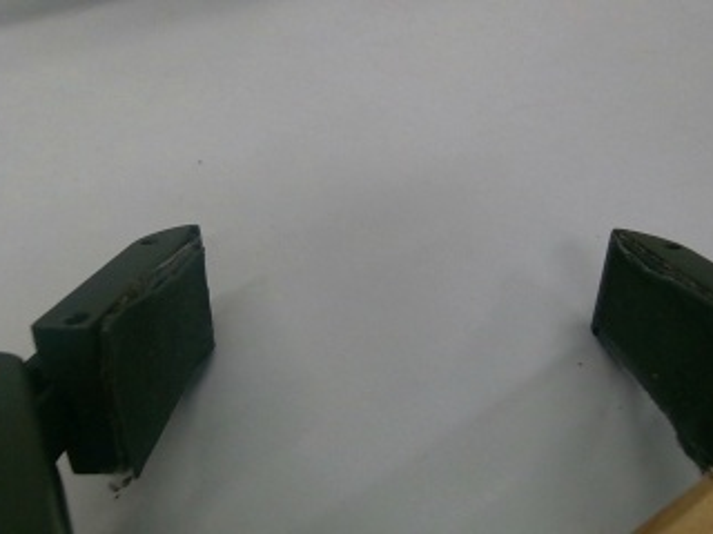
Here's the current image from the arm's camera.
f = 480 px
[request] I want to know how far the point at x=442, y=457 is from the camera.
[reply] 0.087 metres.
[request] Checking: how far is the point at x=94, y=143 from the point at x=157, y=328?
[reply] 0.086 metres.
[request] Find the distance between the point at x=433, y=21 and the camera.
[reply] 0.168 metres.
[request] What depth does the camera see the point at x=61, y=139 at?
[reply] 0.134 metres.
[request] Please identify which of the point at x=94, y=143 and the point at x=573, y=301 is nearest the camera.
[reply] The point at x=573, y=301.
